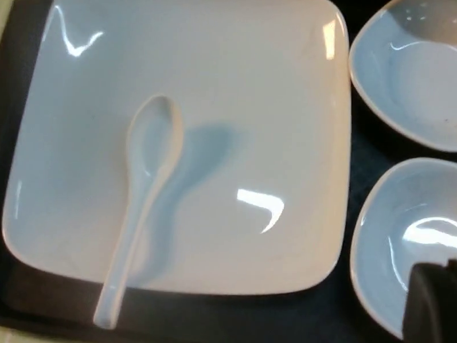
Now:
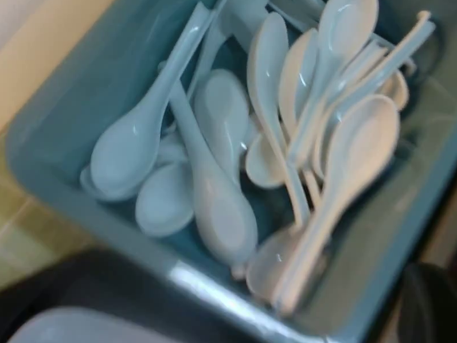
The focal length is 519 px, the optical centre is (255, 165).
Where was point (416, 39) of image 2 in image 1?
out of view
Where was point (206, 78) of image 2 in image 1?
out of view
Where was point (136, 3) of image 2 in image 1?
out of view
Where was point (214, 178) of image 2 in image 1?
out of view
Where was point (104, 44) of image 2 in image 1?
out of view
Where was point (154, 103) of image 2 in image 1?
out of view
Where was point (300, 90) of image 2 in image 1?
out of view
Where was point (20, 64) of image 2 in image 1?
out of view
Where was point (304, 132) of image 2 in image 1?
out of view
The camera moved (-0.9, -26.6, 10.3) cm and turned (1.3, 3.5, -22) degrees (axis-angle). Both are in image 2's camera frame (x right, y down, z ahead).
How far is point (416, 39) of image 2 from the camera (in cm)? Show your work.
Same point in image 1: out of view, so can't triangulate
Depth by eye ≈ 34.3 cm
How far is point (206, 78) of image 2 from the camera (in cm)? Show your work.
Same point in image 1: out of view, so can't triangulate
Depth by eye ≈ 32.8 cm
